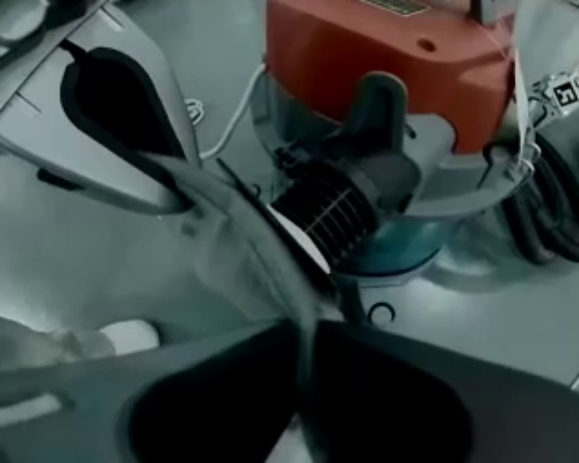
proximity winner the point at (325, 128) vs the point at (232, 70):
the point at (325, 128)
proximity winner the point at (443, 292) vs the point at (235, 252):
the point at (235, 252)
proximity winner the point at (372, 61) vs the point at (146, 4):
the point at (372, 61)
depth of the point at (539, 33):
0.84 m
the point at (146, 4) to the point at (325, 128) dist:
1.83 m
